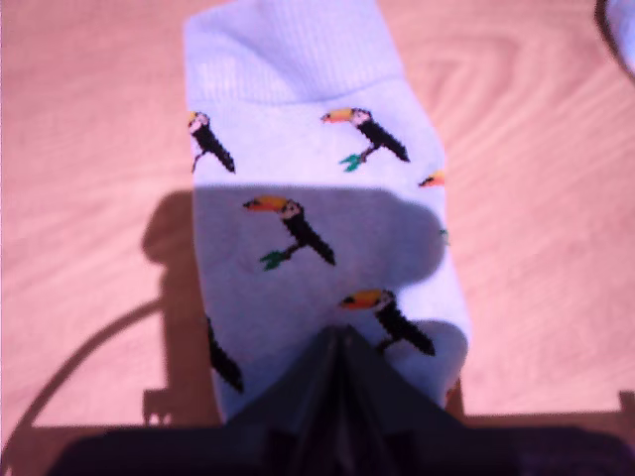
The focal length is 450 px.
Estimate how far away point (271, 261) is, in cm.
13.6
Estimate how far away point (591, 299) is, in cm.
13.8
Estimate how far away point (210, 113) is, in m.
0.151
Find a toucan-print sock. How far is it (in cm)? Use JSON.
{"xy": [320, 230], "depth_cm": 13.8}
